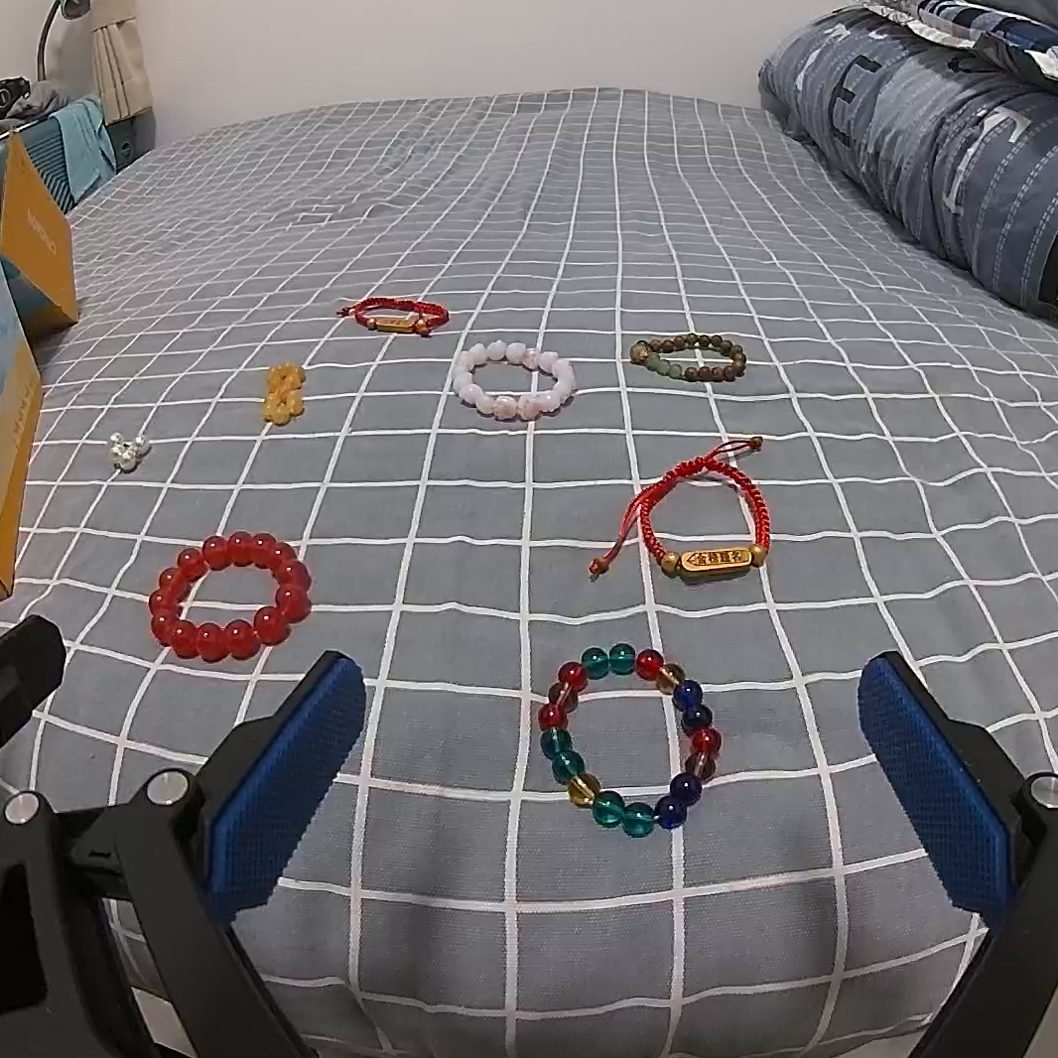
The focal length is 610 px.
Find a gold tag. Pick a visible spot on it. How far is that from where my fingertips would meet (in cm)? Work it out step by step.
Where the fingertips would meet: pixel (624, 658), depth ≈ 12.9 cm
Gold tag: pixel (710, 563), depth ≈ 23.9 cm
Forward = object depth − fingertip depth = 23.9 − 12.9 = 11.0 cm
Right of the fingertips ≈ 3.5 cm
Down from the fingertips ≈ -0.7 cm
Distance = √(forward² + right² + down²) = √(11.0² + 3.5² + (-0.7)²) = 11.6 cm
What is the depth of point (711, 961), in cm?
13.3
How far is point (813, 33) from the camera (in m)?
0.841
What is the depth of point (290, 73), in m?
0.950
